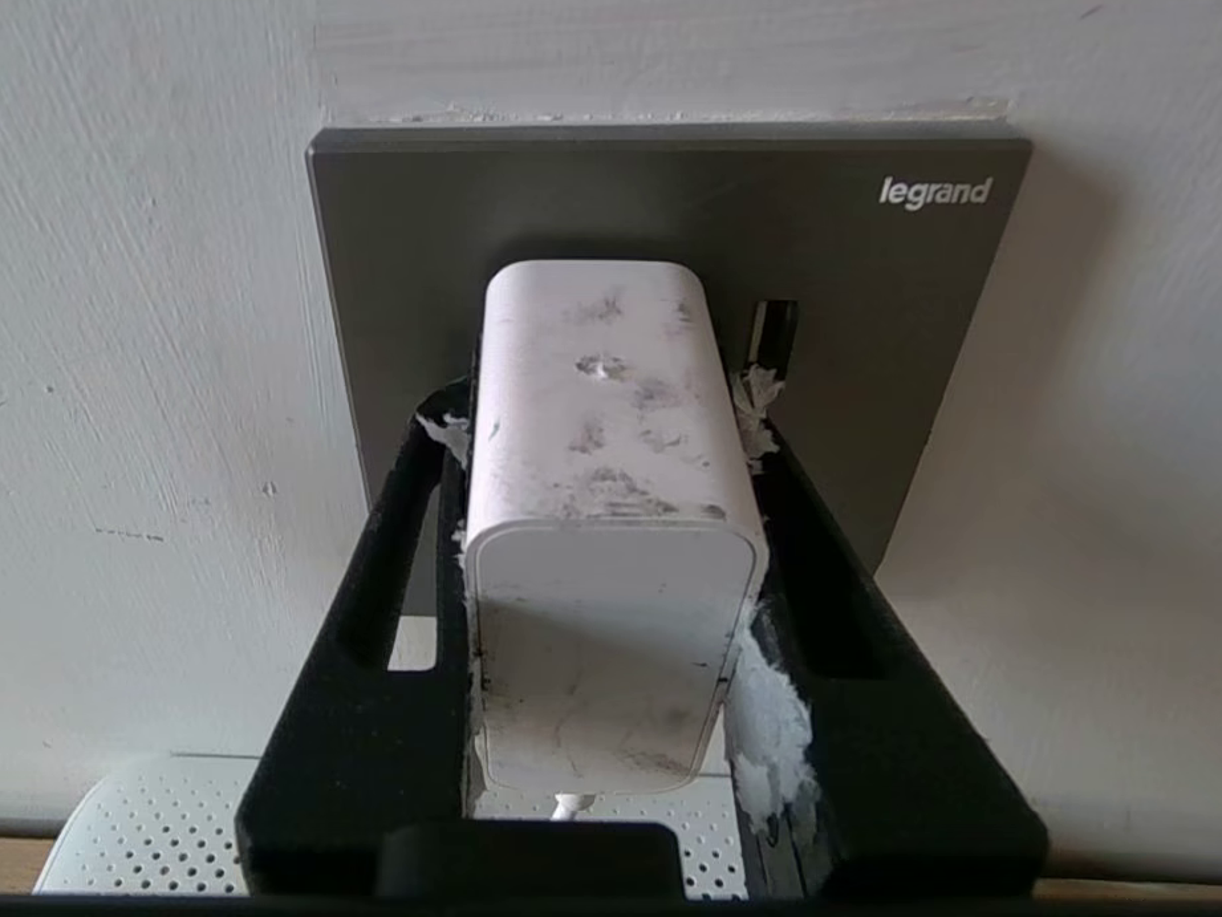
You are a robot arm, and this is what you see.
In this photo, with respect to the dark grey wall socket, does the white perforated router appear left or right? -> Left.
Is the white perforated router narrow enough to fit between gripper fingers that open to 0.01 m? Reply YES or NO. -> NO.
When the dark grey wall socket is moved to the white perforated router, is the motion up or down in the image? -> Down.
